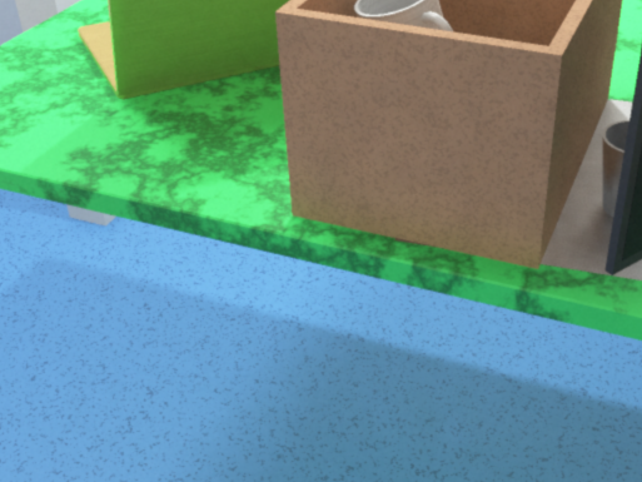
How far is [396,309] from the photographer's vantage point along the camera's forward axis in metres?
2.101

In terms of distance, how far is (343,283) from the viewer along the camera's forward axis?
219.0cm

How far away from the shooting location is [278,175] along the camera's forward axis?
1.024 metres

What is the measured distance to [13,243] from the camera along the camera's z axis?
7.848ft

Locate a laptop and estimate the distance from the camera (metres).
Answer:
(208, 5), 1.113 metres

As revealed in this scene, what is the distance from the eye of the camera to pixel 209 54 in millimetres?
1183

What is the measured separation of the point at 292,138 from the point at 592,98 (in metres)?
0.339

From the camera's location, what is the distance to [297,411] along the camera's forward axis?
6.117 ft

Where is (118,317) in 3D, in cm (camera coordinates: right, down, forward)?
(-45.4, 17.2, 213.5)

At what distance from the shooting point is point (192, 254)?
2315 millimetres

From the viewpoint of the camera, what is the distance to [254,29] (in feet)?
3.861

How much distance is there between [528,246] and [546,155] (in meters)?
0.100

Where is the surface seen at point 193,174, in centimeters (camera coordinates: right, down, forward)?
(-14.0, -7.3, 103.4)
